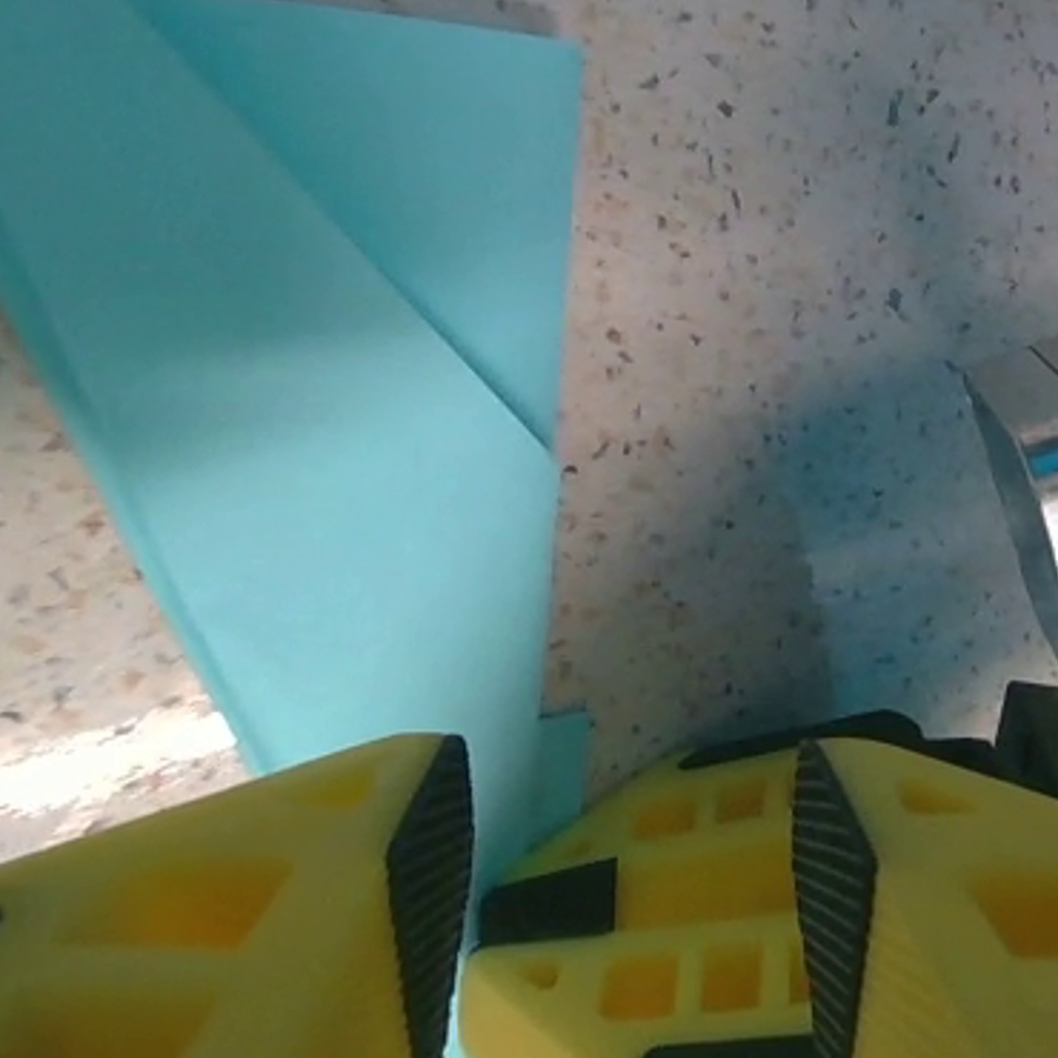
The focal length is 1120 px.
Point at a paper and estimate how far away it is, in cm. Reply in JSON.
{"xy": [270, 224], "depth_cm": 13.3}
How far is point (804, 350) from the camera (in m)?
0.183
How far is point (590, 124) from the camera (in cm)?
15.4
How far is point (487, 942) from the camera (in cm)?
15.6
